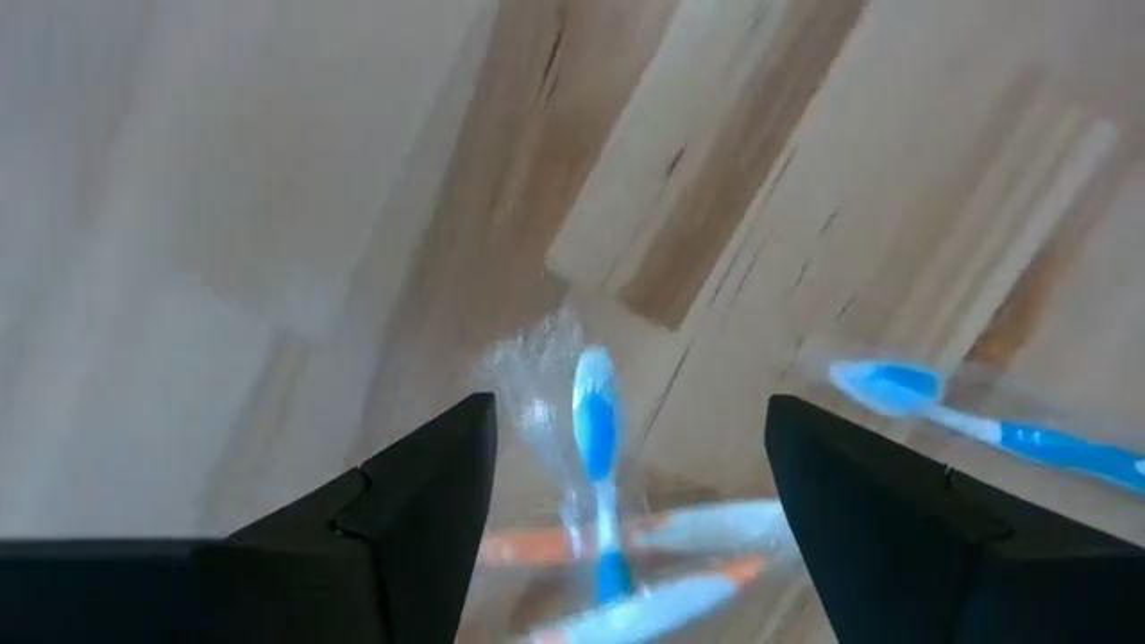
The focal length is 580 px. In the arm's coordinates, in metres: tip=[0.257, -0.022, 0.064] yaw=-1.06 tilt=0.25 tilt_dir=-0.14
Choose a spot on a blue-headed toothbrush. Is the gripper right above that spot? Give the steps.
Blue-headed toothbrush: pixel (596, 469)
Going straight down, the gripper lands at: (581, 363)
Error right in the image ≈ 0.004 m
Error up in the image ≈ -0.033 m
Image right, in the arm's axes = (cos(yaw), sin(yaw)) = (cos(-1.06), sin(-1.06)) = (0.489, -0.872)
Image up, in the arm's axes = (-sin(yaw), cos(yaw)) = (0.872, 0.489)
Move = error right · image right + error up · image up = 0.004 · (0.489, -0.872) + (-0.033) · (0.872, 0.489) = (-0.027, -0.020) m
Target = tip + move = (0.257, -0.022) + (-0.027, -0.020) = (0.230, -0.042) m
Length of the move = √((-0.027)² + (-0.020)²) = 0.034 m
Lined up (within 0.02 m)? 0.034 ≥ 0.02, so no
